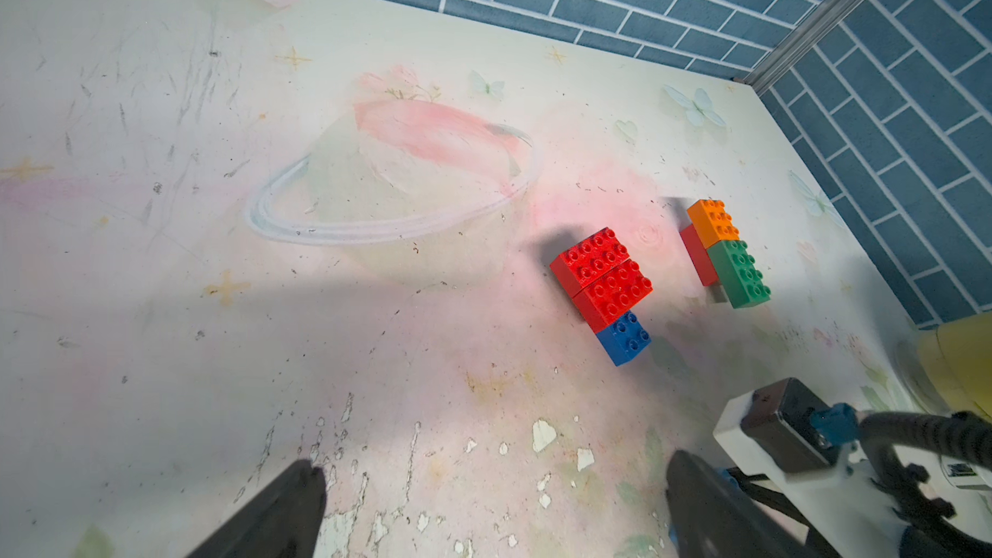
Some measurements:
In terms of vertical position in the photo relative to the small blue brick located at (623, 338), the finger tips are further down.
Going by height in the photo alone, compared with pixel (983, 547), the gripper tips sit higher.
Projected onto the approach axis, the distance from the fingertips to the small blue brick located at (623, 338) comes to 167 mm.
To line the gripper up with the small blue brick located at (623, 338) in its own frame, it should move 102 mm right and 98 mm down.
